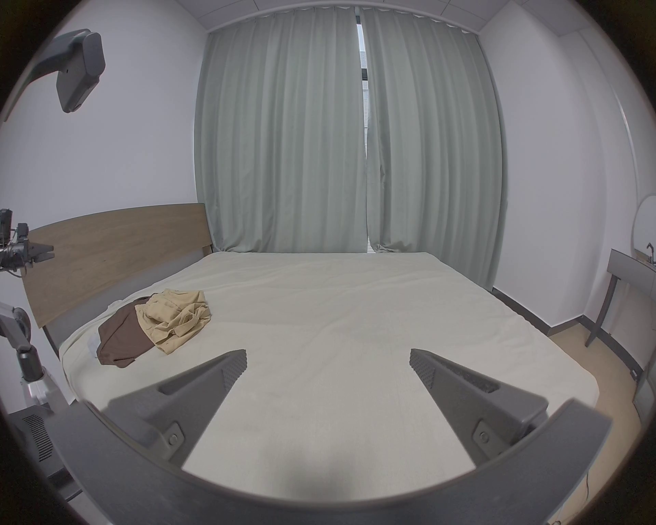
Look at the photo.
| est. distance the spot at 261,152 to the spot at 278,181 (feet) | 0.9 |
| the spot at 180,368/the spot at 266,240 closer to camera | spot at 180,368 |
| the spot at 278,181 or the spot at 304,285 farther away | spot at 278,181 |
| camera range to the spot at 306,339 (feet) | 1.6 |
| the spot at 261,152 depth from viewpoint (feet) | 4.1 |
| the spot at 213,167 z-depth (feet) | 4.2 |
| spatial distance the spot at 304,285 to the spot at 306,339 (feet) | 1.3 |
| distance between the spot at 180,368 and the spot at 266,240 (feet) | 4.2 |
